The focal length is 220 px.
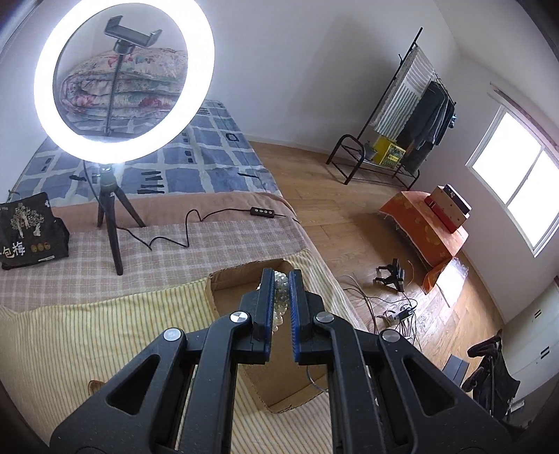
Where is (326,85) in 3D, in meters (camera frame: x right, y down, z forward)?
(0.385, -1.135, 1.529)

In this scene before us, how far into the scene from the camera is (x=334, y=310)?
1.448 feet

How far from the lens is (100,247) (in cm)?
32.2

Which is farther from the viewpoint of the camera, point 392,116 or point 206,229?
point 392,116

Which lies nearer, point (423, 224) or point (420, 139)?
point (423, 224)

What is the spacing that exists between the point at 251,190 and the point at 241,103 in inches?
42.45

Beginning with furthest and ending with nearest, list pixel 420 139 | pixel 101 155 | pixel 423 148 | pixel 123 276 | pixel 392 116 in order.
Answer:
pixel 423 148 → pixel 420 139 → pixel 392 116 → pixel 123 276 → pixel 101 155

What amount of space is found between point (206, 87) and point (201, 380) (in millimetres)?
273

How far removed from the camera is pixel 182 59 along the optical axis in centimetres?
66.2

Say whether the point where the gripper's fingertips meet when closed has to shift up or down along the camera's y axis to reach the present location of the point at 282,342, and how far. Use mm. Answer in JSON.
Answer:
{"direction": "down", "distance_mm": 187}

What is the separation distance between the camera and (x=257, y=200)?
24.70 inches

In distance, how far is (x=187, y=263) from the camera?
39.7 centimetres

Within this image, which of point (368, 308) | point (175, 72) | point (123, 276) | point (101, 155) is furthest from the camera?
point (368, 308)

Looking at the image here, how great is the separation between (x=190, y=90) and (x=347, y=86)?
1.885 m

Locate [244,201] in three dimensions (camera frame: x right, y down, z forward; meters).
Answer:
(-0.102, -0.053, 0.597)

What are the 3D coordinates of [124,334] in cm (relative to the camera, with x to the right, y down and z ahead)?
(-25.3, 18.4, 24.4)

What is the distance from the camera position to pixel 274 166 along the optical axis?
1.512m

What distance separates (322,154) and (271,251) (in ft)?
6.005

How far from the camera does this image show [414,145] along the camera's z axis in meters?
1.760

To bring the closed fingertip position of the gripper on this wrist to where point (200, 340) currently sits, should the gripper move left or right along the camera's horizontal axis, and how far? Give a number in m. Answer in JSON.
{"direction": "left", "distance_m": 0.029}

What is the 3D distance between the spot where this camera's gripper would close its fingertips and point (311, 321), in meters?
0.055

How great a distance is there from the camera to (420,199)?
152.6cm

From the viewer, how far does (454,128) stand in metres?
1.939

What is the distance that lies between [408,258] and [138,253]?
161.9cm

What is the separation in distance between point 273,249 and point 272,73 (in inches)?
54.52

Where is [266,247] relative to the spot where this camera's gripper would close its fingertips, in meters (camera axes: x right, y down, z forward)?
(-0.034, 0.029, 0.381)

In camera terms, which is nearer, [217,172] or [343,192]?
[217,172]
